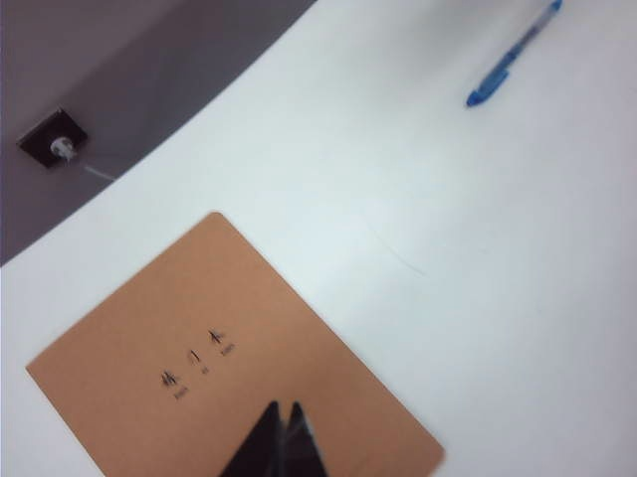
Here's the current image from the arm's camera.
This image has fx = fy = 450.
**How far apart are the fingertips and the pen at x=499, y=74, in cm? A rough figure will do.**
about 40 cm

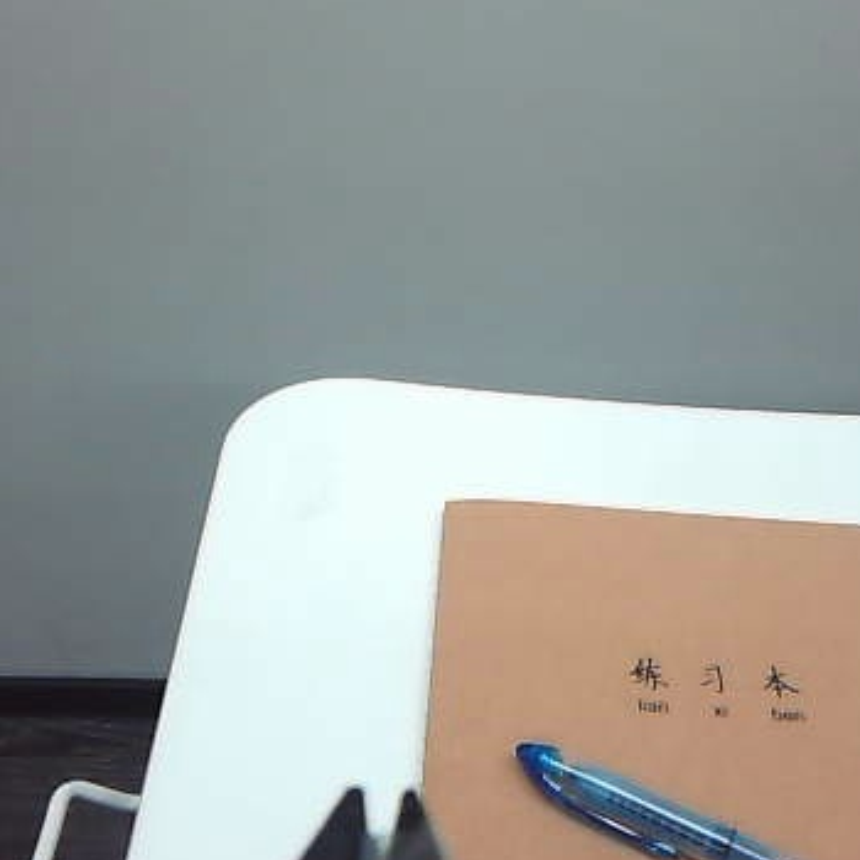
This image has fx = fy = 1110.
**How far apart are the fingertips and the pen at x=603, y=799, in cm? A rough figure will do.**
about 24 cm

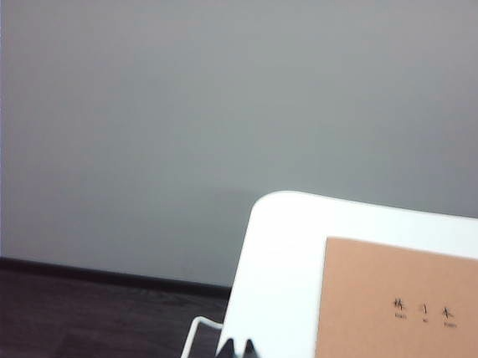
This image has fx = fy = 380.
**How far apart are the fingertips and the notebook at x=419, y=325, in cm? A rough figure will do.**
about 28 cm

